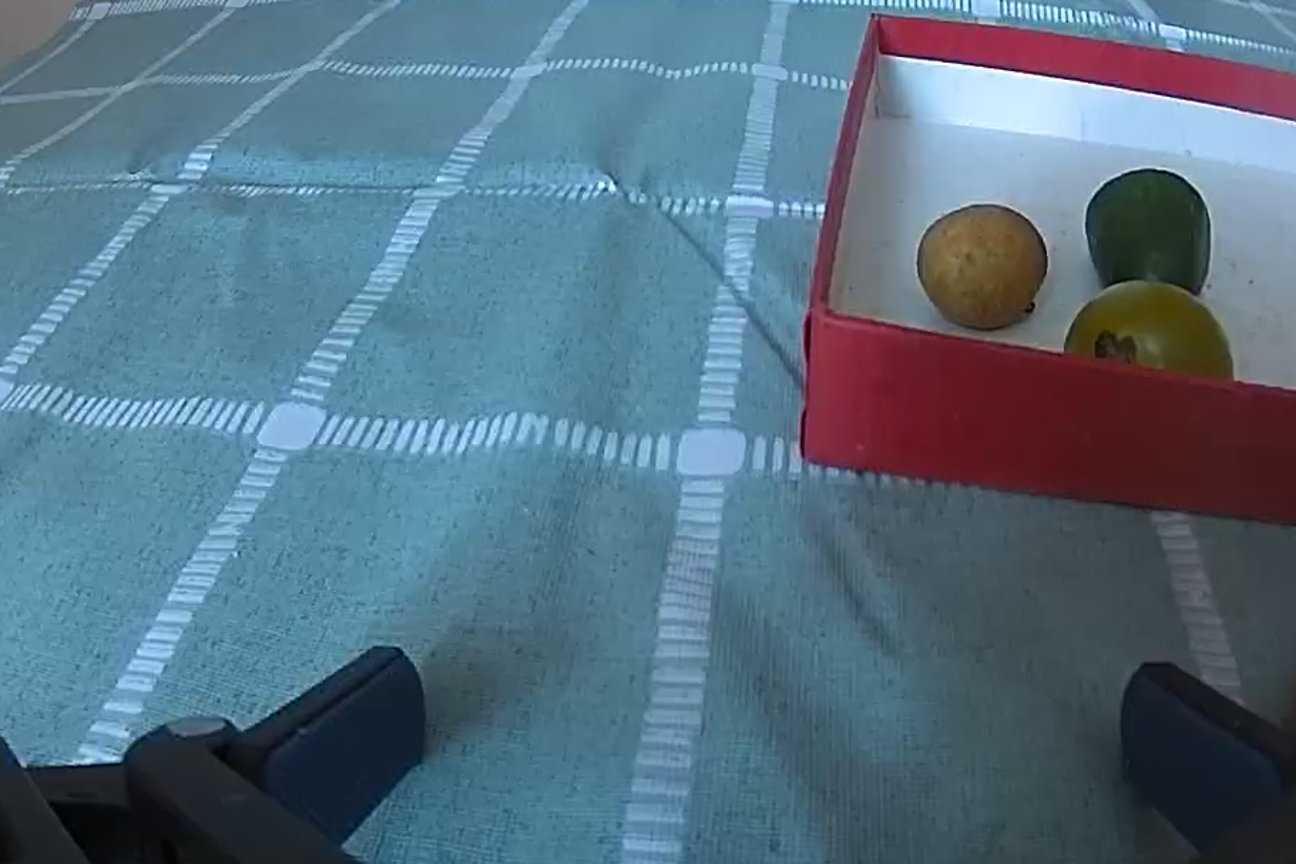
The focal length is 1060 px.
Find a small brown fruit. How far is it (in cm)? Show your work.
Position in the image: (980, 265)
Opposite edges: (916, 266), (1046, 266)
Size in the image = 1046 − 916 = 130 px
Actual size ≈ 2.9 cm
Distance from the camera = focal length × actual size ÷ size in the image = 1060 × 2.9 ÷ 130 = 23.6 cm
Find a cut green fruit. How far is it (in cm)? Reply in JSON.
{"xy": [1145, 219], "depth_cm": 23.3}
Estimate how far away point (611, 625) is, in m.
0.168
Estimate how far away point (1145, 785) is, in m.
0.133
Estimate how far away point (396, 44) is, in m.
0.391
